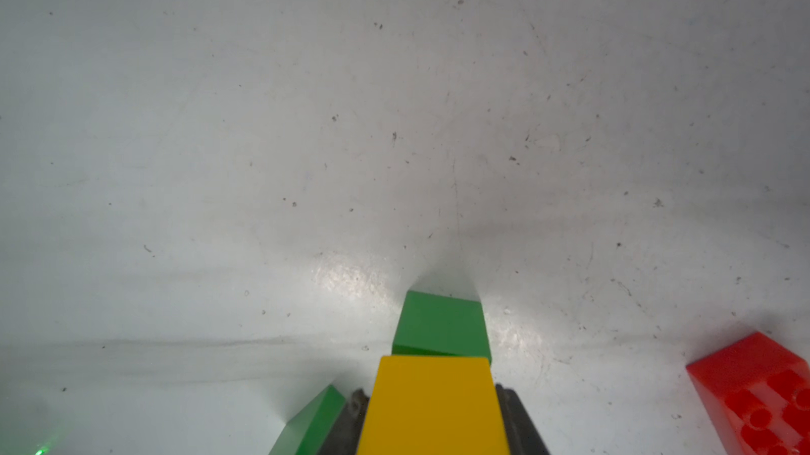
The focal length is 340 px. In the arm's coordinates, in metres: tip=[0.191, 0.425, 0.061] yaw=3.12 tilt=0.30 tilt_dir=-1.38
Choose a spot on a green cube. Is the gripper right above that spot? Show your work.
Green cube: pixel (442, 327)
Going straight down, the gripper lands at: (444, 324)
Offset right in the image ≈ 0.000 m
Offset up in the image ≈ 0.008 m
Image right, in the arm's axes = (cos(yaw), sin(yaw)) = (cos(3.12), sin(3.12)) = (-1.000, 0.022)
Image up, in the arm's axes = (-sin(yaw), cos(yaw)) = (-0.022, -1.000)
Move = offset right × image right + offset up × image up = 0.000 × (-1.000, 0.022) + 0.008 × (-0.022, -1.000) = (0.000, -0.008) m
Target = tip + move = (0.191, 0.425) + (0.000, -0.008) = (0.191, 0.417) m
Length of the move = √(0.000² + (-0.008)²) = 0.008 m
Lined up (within 0.02 m)? 0.008 < 0.02, so yes
